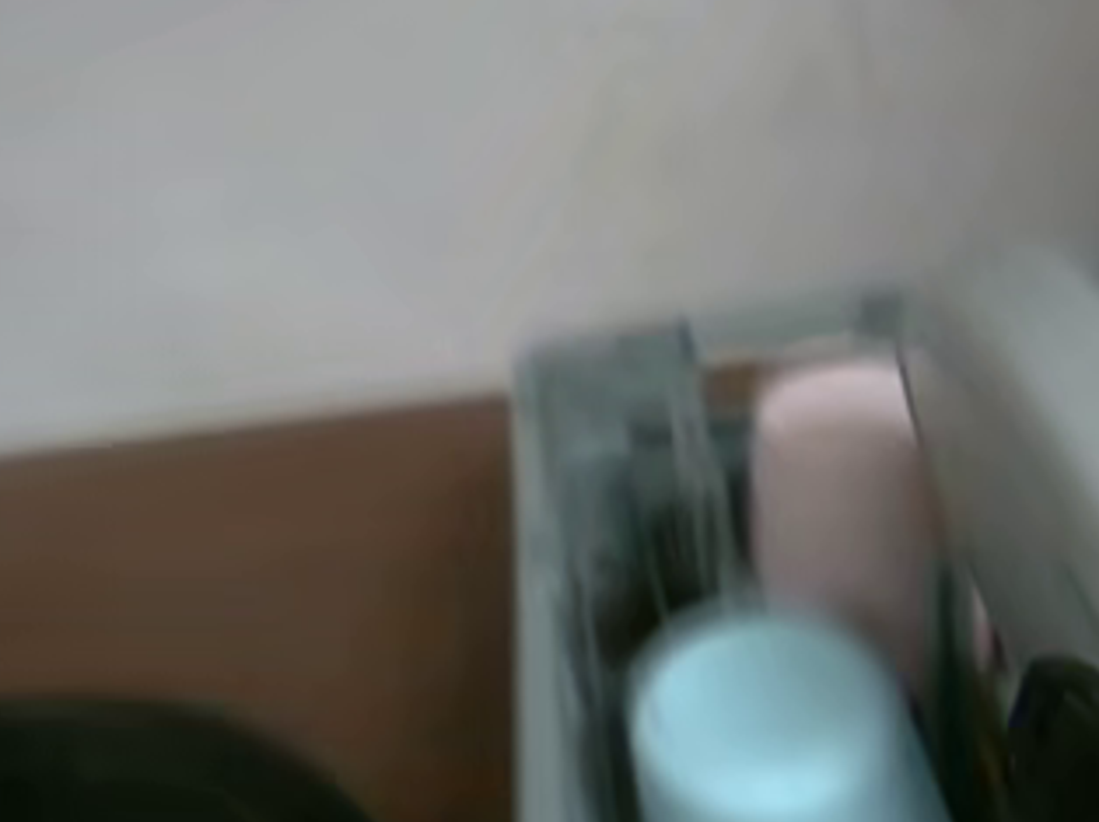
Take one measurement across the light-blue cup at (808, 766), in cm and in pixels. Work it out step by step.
Actual size: about 5.8 cm
Edge pixels: (635, 766), (925, 766)
Size in pixels = 925 - 635 = 290 px
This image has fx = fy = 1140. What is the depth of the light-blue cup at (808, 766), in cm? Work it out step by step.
Depth = focal length * actual size / size in pixels = 1140 * 5.8 / 290 = 22.8 cm
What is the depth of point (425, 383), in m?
0.663
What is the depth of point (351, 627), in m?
0.469
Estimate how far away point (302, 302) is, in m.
0.650
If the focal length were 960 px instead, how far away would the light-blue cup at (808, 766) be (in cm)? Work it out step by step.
Depth = focal length * actual size / size in pixels = 960 * 5.8 / 290 = 19.2 cm
